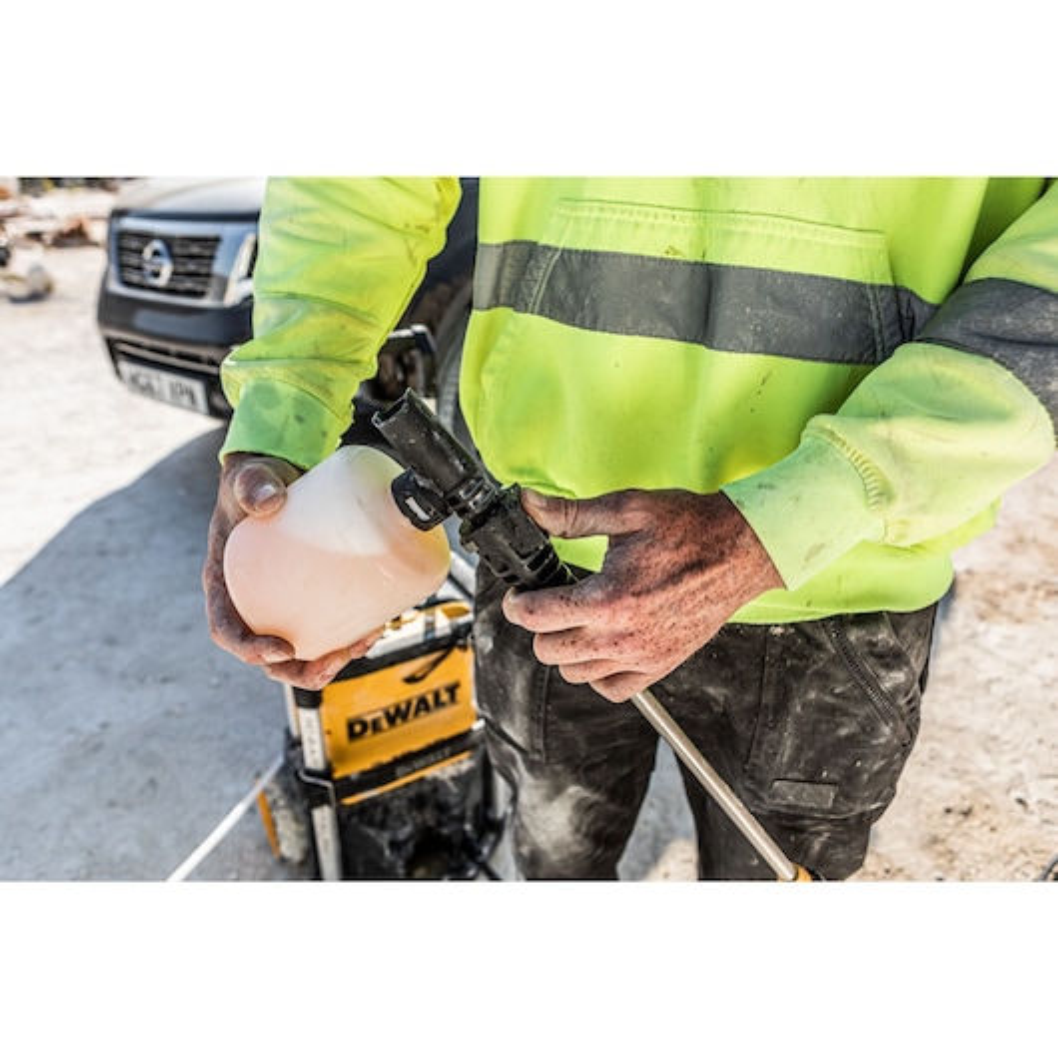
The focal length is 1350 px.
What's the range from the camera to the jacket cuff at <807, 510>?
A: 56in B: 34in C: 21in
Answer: B
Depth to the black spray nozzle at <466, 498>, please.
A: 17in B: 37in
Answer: B
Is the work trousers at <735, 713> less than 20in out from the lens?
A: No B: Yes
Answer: A
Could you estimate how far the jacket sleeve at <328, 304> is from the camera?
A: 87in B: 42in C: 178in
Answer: B
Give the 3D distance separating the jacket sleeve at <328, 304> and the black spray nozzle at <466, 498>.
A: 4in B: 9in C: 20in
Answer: B
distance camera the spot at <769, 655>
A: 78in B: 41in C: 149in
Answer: B
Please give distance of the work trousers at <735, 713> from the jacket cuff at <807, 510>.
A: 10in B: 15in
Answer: A
